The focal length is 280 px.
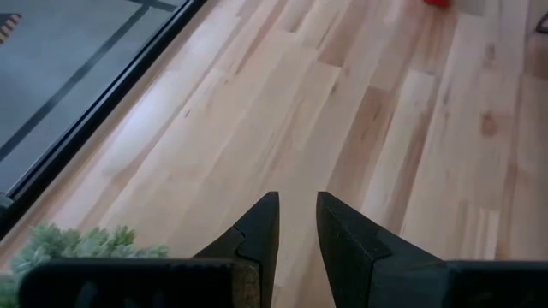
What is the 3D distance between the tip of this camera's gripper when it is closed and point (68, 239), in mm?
201

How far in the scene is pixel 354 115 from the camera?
35.8 cm

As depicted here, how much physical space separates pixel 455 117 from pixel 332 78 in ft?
0.536

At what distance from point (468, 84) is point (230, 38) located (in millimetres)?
352

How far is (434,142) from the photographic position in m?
0.331

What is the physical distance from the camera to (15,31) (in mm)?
1940

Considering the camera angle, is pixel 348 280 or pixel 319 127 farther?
pixel 319 127

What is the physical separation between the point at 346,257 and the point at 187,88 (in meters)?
0.382

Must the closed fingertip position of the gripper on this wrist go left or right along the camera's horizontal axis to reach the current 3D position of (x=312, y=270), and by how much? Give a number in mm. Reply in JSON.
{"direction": "right", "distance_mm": 26}

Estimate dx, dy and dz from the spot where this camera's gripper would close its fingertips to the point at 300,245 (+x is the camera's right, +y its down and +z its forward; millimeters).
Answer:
(16, 74, 180)

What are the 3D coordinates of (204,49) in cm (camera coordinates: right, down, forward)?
(-11.3, -17.0, 43.8)

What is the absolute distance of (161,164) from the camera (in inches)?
13.69

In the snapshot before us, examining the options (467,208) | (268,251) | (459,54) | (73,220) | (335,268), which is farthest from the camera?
(459,54)

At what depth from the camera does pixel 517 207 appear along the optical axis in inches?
11.35

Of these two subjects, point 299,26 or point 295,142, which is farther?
point 299,26

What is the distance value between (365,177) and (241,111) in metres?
0.181

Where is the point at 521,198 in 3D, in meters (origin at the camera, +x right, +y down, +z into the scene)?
(0.262, 0.045, 0.293)

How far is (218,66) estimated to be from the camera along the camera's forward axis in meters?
0.418

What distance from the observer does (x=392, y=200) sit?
0.996ft

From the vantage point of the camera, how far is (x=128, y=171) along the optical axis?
0.347 m

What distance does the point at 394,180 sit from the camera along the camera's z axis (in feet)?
1.031

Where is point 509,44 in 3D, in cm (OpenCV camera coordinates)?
(33.4, -16.0, 39.2)

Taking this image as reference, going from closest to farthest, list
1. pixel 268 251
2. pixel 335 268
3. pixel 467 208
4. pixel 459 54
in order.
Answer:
pixel 268 251
pixel 335 268
pixel 467 208
pixel 459 54

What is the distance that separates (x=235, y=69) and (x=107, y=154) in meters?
0.210

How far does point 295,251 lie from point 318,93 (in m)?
0.210

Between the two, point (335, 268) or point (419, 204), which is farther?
point (419, 204)

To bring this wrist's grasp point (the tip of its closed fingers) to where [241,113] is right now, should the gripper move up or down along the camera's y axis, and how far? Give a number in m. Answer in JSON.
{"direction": "up", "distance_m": 0.077}
